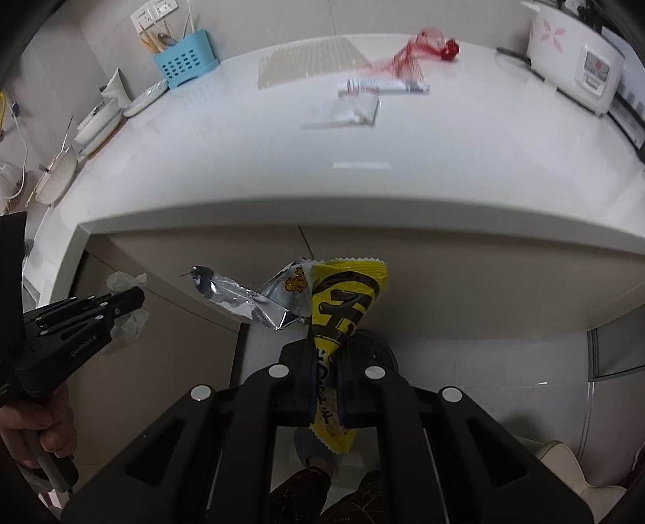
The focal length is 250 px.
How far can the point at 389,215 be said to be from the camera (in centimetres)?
18.2

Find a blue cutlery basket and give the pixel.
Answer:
[186, 65]

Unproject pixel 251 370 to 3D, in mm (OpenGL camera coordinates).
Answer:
(-320, -446, -924)

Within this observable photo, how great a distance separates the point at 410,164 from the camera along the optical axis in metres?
0.176

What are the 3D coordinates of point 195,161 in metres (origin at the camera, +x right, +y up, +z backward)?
(-0.148, 0.113, -0.231)

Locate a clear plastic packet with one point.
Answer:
[355, 111]

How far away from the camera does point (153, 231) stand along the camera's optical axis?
0.285m

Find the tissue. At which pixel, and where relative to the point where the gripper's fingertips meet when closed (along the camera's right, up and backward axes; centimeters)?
[129, 323], offset (-18.2, -1.8, -3.7)

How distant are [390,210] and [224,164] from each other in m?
0.163

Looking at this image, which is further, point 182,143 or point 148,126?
point 148,126

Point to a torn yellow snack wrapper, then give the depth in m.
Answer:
(347, 298), 0.101 m

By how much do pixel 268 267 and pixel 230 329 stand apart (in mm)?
615

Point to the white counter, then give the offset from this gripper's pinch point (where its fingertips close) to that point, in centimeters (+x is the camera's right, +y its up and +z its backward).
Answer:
(363, 181), offset (2.4, 9.6, -4.5)

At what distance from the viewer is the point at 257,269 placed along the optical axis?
14.51 inches

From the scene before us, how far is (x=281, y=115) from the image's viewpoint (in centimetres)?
24.0

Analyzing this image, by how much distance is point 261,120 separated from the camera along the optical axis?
241 mm

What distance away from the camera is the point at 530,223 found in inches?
6.06

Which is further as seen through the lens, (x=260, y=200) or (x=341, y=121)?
(x=341, y=121)

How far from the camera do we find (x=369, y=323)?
61.4 cm

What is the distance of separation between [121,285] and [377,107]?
0.981ft

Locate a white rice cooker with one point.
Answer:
(581, 69)

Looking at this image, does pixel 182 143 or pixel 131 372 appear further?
pixel 131 372

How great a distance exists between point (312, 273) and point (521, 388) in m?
1.107
